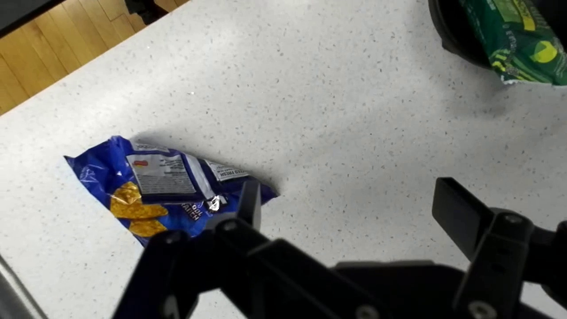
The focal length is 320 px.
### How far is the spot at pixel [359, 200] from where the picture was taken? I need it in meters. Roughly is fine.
0.32 meters

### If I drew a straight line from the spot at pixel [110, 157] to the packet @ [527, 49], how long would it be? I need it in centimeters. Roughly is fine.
33 centimeters

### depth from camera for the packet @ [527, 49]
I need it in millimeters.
206 millimeters

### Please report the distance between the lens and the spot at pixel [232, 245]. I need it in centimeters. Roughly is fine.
10 centimeters

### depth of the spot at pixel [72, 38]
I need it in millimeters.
1160 millimeters

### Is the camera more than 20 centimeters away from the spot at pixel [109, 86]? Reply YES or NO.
YES

